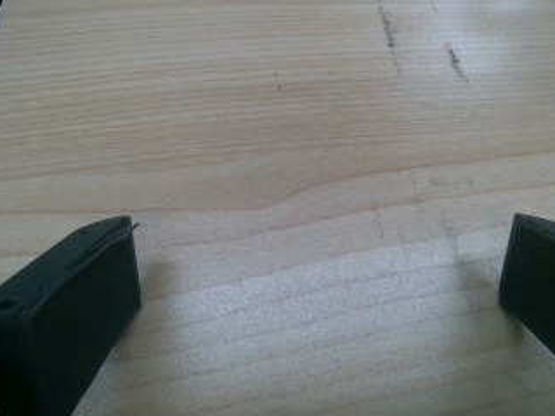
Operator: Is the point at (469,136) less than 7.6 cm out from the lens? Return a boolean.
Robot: false
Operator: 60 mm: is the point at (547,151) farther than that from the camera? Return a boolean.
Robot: true
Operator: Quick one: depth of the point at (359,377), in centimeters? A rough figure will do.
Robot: 10
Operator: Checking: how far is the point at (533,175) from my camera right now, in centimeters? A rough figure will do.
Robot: 12
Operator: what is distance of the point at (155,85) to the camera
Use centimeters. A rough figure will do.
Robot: 14
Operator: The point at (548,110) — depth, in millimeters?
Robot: 133
